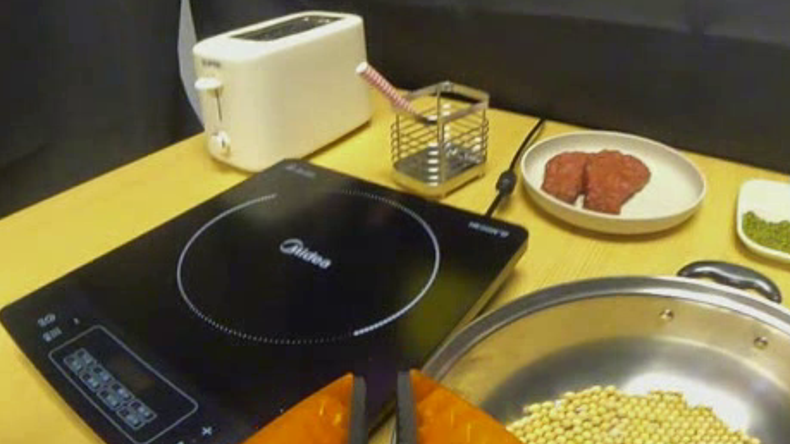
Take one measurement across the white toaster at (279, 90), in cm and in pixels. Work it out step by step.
True size: about 20.3 cm
Opposite edges: (199, 111), (356, 71)
Apparent size = sqrt((356 - 199)^2 + (111 - 71)^2) = 162 px
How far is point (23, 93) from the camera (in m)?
1.03
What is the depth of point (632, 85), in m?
0.67
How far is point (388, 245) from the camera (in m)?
0.42
